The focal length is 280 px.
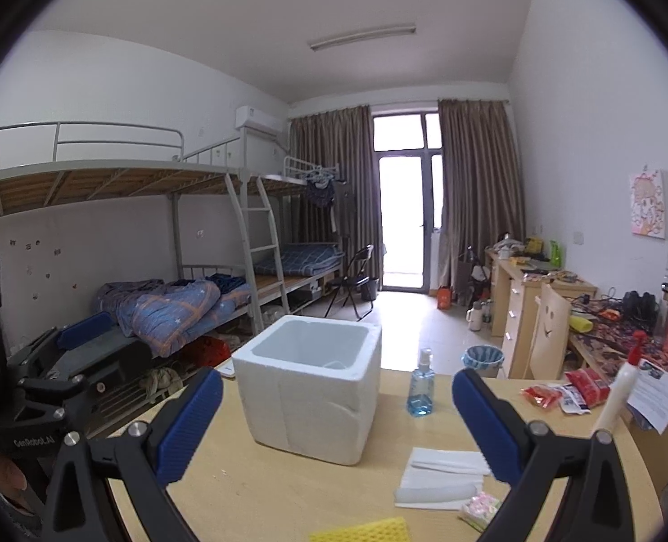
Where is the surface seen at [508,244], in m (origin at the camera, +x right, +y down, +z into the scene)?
(1.797, -0.303, 2.439)

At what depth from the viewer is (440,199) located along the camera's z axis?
11.324 feet

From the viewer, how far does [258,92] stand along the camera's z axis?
10.694 feet

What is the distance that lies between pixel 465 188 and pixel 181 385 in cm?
360.2

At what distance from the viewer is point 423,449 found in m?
0.326

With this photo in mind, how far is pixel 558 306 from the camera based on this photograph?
71.7cm

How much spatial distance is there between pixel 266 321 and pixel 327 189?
1.560m

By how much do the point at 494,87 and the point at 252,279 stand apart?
3.888 metres

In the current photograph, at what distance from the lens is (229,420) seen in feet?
1.358

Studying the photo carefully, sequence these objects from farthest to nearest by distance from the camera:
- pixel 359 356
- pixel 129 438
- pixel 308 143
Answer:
pixel 308 143, pixel 359 356, pixel 129 438

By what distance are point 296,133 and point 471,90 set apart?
2686 mm

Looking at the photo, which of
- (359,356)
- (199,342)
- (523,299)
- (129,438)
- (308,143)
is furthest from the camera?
(308,143)

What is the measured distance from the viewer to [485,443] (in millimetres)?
69

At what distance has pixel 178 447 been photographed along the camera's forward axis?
0.205ft

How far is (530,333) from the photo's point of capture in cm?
133.2

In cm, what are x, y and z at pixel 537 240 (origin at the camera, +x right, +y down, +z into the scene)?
(203.0, -34.5, 220.3)

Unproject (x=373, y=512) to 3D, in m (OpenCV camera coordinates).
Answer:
(0.047, 0.288, 0.234)

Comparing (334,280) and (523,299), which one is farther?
(334,280)

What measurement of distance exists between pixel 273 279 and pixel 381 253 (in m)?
1.719

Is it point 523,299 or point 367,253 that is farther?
point 367,253

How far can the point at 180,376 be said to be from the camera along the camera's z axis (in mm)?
1552

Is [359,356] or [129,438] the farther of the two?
[359,356]

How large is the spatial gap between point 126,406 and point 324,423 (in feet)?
5.665
